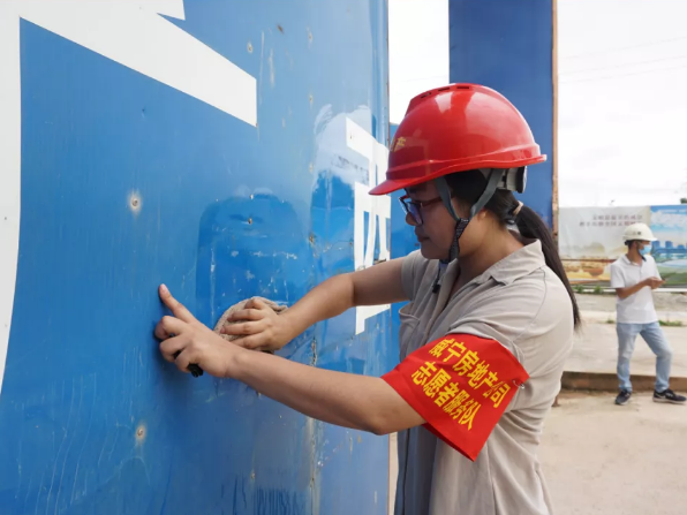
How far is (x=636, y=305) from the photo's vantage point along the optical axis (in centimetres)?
519

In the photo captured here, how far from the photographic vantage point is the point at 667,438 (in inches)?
176

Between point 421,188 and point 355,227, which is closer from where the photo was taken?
point 421,188

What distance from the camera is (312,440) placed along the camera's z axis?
164 centimetres

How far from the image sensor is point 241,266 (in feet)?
3.93

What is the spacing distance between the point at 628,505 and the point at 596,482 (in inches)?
13.6

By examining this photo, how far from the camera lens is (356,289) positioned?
1.57 m

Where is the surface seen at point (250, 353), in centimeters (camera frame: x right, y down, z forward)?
(-17, 17, 102)

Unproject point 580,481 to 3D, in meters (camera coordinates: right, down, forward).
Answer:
(1.58, 1.49, 3.78)

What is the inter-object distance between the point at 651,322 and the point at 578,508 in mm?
2434

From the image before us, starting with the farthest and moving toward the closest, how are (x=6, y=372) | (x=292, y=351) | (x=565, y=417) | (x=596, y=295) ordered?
(x=596, y=295), (x=565, y=417), (x=292, y=351), (x=6, y=372)

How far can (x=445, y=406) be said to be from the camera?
1002 millimetres

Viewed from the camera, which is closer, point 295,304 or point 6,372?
point 6,372

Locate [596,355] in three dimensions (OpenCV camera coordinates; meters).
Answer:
(3.32, 1.29, 7.45)

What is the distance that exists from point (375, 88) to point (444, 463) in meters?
1.54

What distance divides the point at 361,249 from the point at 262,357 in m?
1.14

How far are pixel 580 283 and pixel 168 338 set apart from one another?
53.7 ft

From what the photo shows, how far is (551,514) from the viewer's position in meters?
1.29

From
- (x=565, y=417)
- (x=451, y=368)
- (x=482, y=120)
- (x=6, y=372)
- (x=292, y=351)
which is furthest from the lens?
(x=565, y=417)

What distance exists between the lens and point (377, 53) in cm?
227

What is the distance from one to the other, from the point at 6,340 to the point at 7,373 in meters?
0.04

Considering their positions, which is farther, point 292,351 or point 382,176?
point 382,176

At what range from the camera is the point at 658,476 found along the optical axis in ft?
12.4
